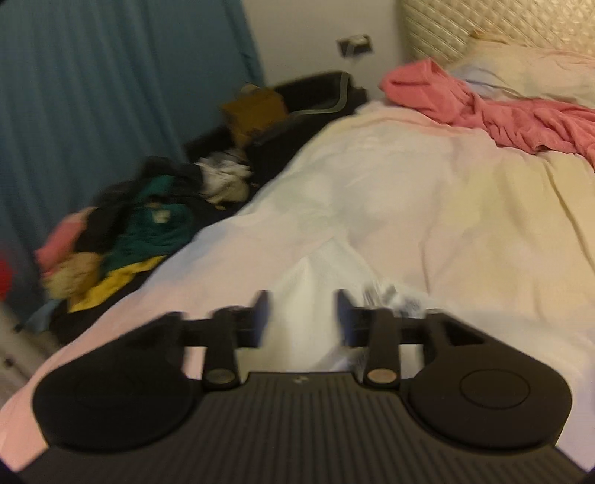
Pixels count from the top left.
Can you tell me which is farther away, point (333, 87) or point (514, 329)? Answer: Point (333, 87).
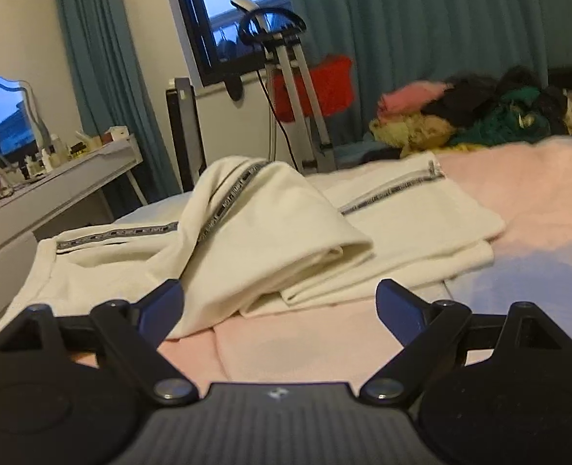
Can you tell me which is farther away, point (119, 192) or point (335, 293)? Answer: Point (119, 192).
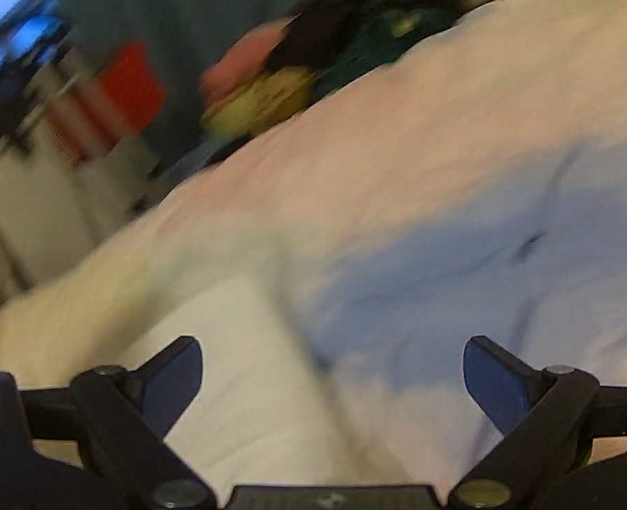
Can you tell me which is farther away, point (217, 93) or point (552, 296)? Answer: Point (217, 93).
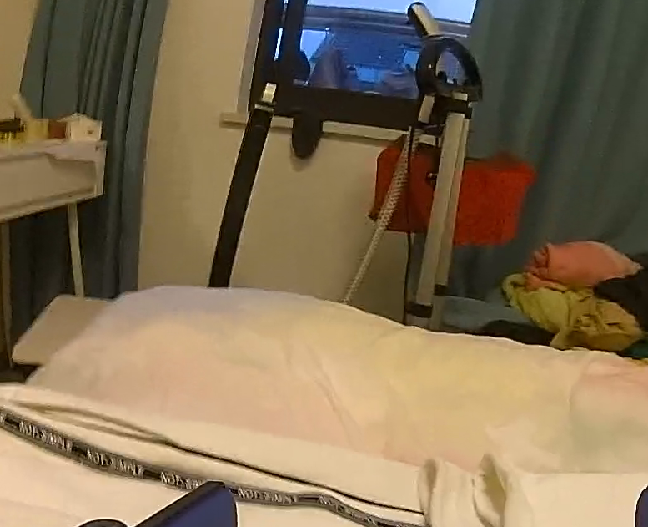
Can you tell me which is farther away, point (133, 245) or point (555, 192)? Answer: Point (133, 245).
